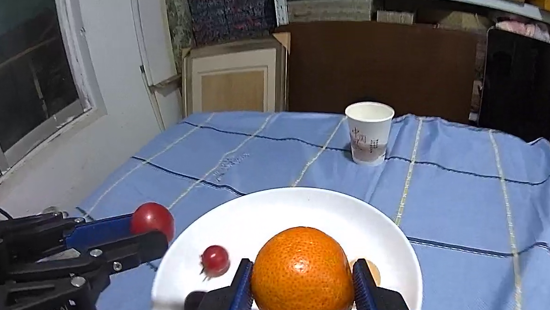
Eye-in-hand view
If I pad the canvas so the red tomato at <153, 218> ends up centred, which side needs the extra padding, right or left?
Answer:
left
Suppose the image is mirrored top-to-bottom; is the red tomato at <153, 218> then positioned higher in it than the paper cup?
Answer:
yes
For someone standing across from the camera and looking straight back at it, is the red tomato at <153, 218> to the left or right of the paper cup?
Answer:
right
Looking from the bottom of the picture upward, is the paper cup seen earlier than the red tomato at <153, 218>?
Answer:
no
